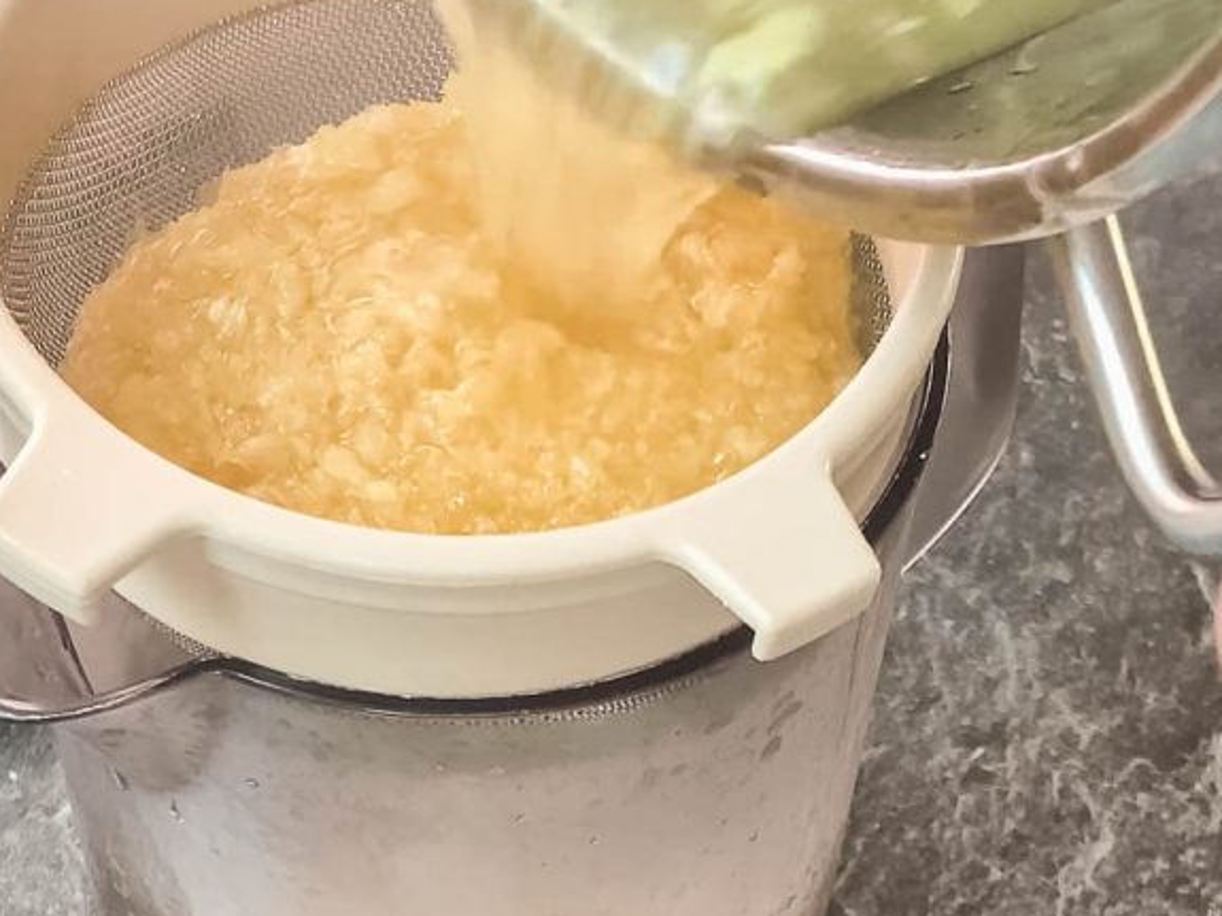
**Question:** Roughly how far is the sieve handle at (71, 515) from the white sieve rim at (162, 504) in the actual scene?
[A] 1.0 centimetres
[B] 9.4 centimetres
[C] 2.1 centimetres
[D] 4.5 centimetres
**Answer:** [A] 1.0 centimetres

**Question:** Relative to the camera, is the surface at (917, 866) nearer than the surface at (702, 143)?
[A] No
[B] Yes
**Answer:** [A] No

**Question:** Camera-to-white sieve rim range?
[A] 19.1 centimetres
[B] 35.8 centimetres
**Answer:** [B] 35.8 centimetres

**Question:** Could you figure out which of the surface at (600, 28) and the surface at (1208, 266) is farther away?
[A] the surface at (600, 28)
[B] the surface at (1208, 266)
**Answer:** [B] the surface at (1208, 266)

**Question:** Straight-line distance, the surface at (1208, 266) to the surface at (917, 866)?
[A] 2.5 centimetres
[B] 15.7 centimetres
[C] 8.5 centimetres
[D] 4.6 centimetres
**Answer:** [B] 15.7 centimetres

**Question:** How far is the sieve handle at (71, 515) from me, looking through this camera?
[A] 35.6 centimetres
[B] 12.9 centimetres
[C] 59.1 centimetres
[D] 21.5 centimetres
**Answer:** [A] 35.6 centimetres

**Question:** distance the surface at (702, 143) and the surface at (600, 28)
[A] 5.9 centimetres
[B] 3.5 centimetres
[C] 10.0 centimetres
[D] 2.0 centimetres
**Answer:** [D] 2.0 centimetres

